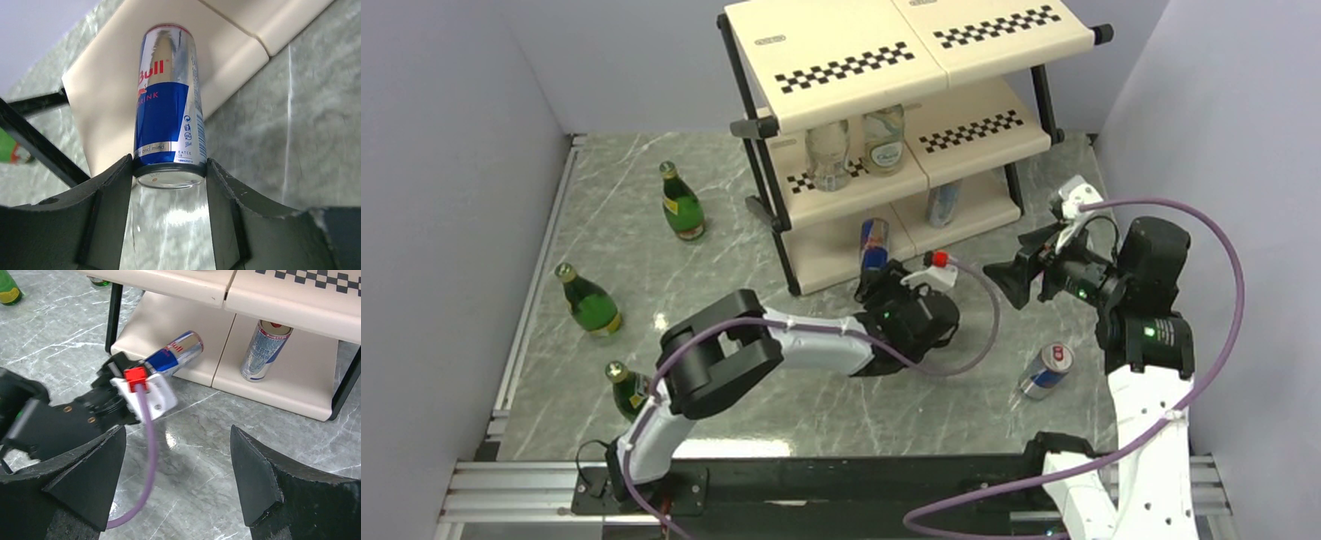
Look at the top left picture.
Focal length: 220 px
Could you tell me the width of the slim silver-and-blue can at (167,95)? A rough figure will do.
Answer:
The breadth of the slim silver-and-blue can at (167,95) is about 5cm.
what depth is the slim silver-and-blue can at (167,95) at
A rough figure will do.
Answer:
In camera coordinates, the slim silver-and-blue can at (167,95) has a depth of 16cm.
